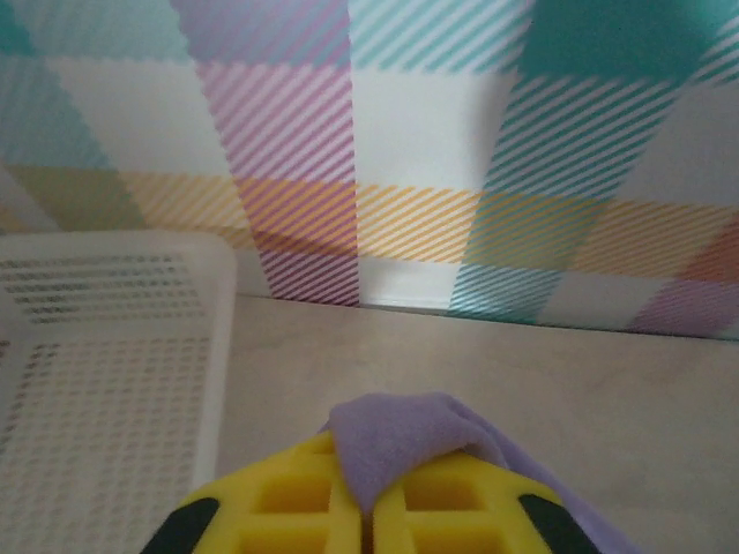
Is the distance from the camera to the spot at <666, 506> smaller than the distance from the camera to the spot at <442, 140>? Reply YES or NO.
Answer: NO
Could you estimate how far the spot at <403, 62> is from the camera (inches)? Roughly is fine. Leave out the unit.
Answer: 9
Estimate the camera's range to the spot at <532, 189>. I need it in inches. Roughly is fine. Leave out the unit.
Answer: 12
